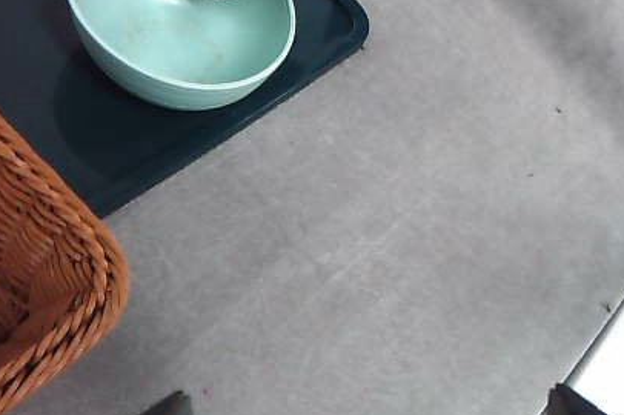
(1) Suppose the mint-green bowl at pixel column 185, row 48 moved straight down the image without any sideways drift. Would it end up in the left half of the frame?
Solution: Yes
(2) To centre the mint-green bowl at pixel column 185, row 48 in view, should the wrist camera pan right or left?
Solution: Left
